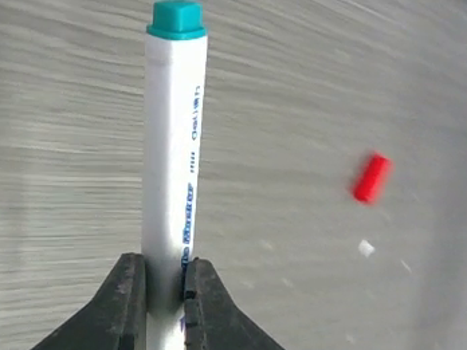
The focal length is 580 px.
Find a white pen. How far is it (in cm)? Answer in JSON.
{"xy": [176, 32], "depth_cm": 11.6}
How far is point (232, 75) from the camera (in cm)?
26.4
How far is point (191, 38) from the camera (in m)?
0.117
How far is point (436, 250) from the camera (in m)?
0.451
